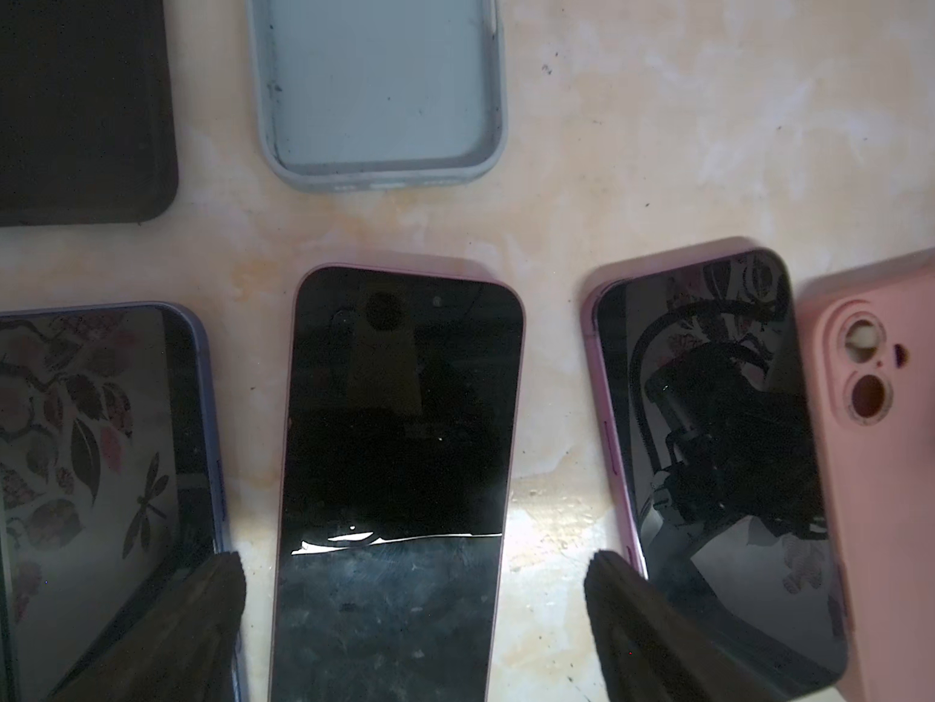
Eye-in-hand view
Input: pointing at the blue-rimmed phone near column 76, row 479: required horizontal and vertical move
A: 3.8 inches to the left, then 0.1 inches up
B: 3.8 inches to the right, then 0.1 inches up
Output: A: 3.8 inches to the left, then 0.1 inches up
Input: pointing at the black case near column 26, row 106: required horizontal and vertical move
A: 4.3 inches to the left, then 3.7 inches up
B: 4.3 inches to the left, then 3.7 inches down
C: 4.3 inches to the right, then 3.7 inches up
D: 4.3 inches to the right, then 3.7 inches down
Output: A: 4.3 inches to the left, then 3.7 inches up
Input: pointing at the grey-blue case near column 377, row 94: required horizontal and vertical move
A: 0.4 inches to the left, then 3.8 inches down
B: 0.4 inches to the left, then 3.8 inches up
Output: B: 0.4 inches to the left, then 3.8 inches up
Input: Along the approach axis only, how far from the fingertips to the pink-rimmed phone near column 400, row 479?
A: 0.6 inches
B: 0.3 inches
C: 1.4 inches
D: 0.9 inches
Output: C: 1.4 inches
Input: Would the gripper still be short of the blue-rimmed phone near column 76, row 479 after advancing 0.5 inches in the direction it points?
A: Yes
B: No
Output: A: Yes
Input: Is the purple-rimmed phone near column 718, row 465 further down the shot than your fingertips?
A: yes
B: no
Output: B: no
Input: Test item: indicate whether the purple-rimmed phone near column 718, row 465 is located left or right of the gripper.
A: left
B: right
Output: B: right
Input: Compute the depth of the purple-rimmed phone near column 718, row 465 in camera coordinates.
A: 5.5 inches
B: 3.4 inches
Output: A: 5.5 inches
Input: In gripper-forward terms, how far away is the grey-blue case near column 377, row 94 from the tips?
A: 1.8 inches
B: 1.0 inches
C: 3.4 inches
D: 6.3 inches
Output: C: 3.4 inches
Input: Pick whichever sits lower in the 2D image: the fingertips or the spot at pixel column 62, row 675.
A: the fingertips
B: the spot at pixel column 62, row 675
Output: B: the spot at pixel column 62, row 675
